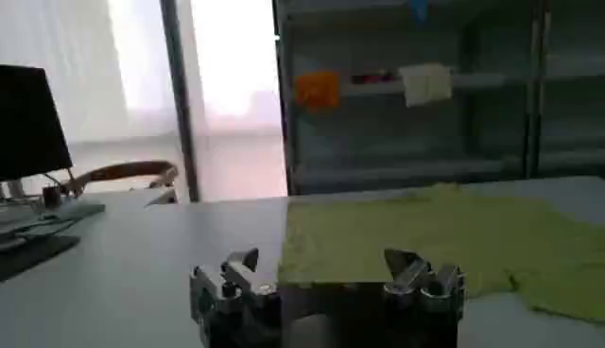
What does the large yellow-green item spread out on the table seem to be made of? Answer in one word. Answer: Fabric
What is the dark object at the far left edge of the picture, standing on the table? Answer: It is a computer monitor.
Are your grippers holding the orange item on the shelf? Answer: No, they aren't.
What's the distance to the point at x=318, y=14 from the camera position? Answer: 131 centimetres
